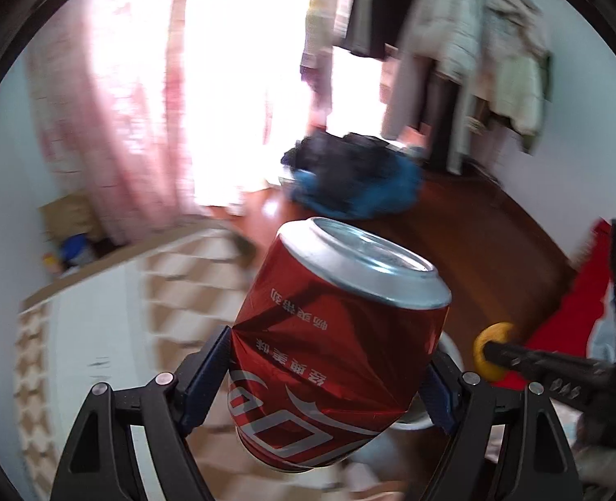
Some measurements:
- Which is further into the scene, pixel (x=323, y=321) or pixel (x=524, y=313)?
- Pixel (x=524, y=313)
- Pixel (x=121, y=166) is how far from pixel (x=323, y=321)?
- Approx. 925 millimetres
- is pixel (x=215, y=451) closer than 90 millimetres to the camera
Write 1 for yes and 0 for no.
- 0
